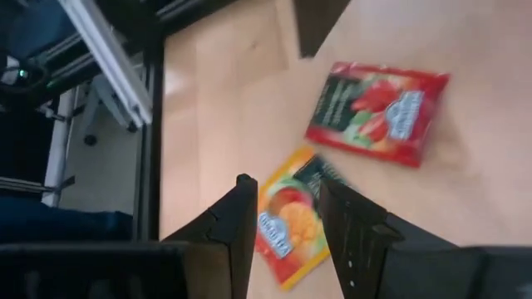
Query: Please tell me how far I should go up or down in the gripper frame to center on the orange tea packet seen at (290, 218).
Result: 5.3 centimetres down.
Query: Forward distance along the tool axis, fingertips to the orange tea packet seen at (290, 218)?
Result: Roughly 5.9 centimetres.
